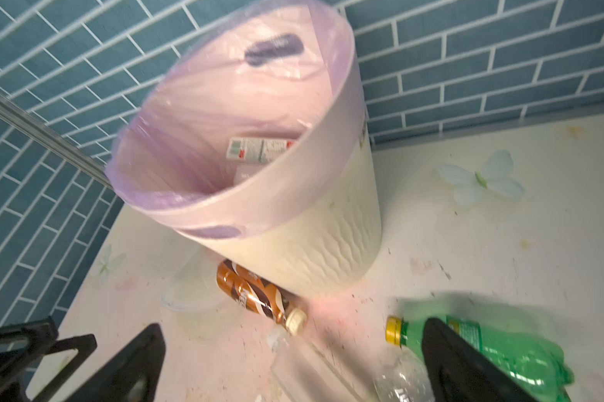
### A list sorted from nearest to farthest from the camera puts the brown bottle at x=251, y=290 before the green bottle at x=527, y=356. Is that order wrong or correct?
Wrong

### If you scanned the image starting at its left edge, which would you reach last, the brown bottle at x=251, y=290 or the green bottle at x=527, y=356?
The green bottle

### In 'from the camera, the brown bottle at x=251, y=290 is on the ___ of the green bottle at x=527, y=356', which option is incorrect, right or left?
Right

